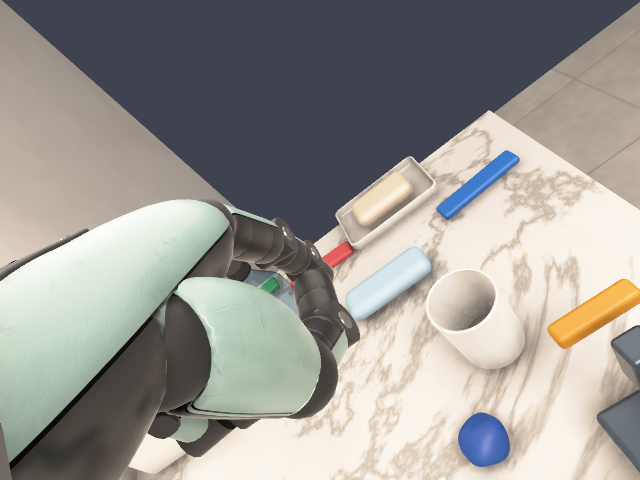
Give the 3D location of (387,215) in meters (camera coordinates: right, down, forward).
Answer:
(0.107, -0.039, 0.732)

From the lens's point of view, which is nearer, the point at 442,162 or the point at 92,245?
the point at 92,245

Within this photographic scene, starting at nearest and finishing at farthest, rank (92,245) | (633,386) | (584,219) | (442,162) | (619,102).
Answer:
(92,245) < (633,386) < (584,219) < (442,162) < (619,102)

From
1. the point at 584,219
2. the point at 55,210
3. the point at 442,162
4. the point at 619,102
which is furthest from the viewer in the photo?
the point at 619,102

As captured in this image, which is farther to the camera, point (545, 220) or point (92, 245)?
point (545, 220)

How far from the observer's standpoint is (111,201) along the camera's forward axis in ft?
3.908

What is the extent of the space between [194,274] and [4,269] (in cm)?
3.4

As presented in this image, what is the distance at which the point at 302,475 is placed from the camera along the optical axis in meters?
0.558

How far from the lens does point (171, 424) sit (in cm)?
12.6

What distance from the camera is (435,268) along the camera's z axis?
0.620 meters

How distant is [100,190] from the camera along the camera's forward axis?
1.180 metres

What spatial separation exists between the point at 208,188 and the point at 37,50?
0.732m

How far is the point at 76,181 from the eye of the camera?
1.115 m

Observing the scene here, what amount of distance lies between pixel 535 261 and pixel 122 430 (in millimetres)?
551

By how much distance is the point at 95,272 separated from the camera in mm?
77

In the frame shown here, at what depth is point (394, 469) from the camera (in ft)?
1.630

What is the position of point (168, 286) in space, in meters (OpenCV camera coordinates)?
(-0.029, 0.009, 0.089)

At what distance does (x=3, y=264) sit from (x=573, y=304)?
0.846 meters

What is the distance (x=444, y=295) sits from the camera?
0.497 m

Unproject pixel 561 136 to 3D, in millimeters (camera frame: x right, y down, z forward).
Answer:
(933, -400, 1788)

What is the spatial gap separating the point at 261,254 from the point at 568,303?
1.431 feet

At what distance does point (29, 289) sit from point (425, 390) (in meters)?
0.514

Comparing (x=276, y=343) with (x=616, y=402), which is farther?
(x=616, y=402)
